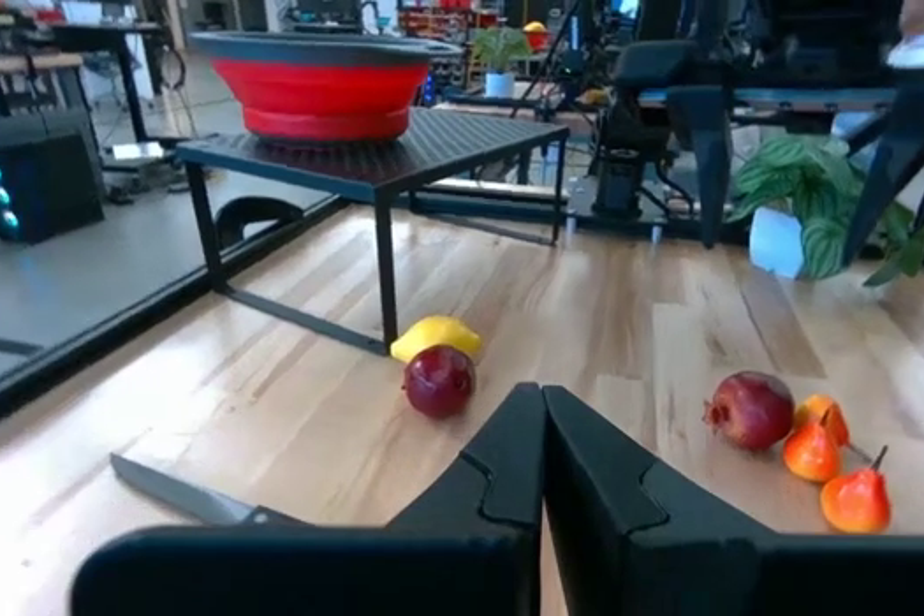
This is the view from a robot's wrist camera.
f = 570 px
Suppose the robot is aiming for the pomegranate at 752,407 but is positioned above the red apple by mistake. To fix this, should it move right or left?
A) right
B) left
A)
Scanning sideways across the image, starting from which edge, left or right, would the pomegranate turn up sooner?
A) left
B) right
B)
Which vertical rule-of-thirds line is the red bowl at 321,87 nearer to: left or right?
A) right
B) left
B)
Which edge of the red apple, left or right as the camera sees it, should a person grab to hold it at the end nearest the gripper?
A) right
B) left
A)
